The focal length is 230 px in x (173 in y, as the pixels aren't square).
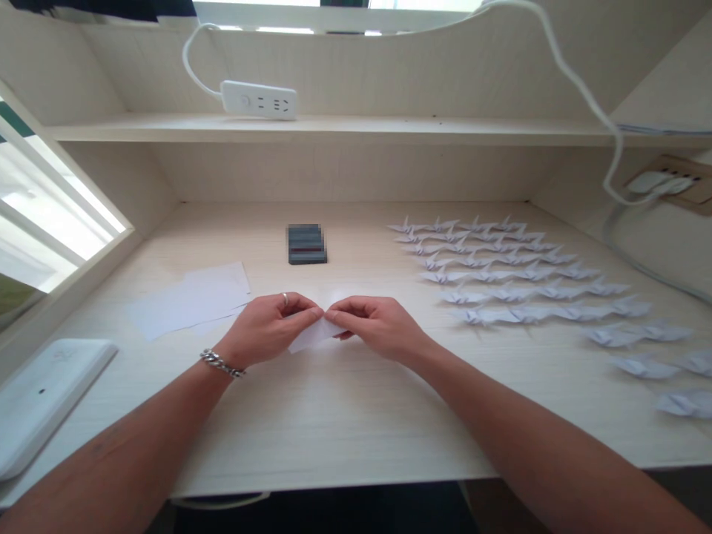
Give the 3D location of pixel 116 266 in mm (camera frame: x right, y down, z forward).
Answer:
(-413, -2, 346)

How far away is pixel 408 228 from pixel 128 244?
1.849 feet

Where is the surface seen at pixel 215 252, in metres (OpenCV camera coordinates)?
(-0.275, -0.038, 0.421)

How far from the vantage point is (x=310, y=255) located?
0.438 metres

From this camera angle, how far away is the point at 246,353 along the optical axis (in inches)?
7.89

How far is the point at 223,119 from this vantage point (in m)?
0.358

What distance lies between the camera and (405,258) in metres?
0.461

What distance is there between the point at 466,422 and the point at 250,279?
1.157 feet

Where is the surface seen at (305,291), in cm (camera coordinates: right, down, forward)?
(-8.3, 5.2, 36.3)

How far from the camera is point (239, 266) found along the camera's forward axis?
39.6 cm

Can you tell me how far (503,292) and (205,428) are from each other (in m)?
0.442

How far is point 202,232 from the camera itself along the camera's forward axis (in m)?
0.488

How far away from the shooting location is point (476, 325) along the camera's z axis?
0.361 meters

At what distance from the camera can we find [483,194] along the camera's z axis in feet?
2.348

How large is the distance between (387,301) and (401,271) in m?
0.177

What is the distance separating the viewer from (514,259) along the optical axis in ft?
1.590

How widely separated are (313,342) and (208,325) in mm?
161

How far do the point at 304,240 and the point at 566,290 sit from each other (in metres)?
0.461
